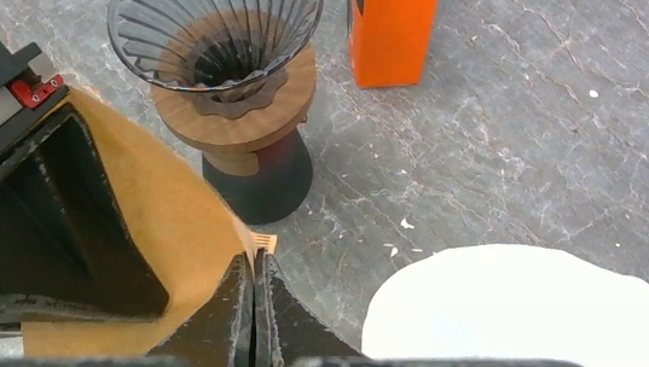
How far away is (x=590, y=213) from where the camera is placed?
428 millimetres

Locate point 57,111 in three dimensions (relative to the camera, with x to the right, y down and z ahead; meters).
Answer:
(-0.076, -0.021, 0.141)

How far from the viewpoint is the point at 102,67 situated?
1.620 feet

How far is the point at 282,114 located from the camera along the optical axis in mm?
299

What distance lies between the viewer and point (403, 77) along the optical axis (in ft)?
1.540

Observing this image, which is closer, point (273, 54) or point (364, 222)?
point (273, 54)

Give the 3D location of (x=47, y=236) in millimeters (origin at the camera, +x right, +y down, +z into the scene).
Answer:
(-79, 15, 140)

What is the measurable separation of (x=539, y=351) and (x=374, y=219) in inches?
10.06

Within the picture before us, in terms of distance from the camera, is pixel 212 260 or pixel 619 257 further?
pixel 619 257

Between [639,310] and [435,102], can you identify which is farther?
[435,102]

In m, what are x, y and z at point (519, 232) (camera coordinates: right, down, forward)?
(0.147, 0.038, 0.420)

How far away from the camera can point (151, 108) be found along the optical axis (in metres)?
0.473

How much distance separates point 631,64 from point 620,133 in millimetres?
73

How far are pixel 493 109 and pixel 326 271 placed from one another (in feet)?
0.668

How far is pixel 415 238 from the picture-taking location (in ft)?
1.369

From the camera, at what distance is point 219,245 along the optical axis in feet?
0.498

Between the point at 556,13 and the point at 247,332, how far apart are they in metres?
0.516

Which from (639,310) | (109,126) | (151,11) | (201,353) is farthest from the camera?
(151,11)

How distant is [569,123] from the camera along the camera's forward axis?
463mm

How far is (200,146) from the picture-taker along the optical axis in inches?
11.75

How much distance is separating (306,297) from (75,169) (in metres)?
0.266

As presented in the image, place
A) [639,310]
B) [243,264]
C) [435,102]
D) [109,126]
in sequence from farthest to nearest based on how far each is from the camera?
[435,102], [639,310], [109,126], [243,264]

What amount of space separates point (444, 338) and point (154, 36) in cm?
21.7
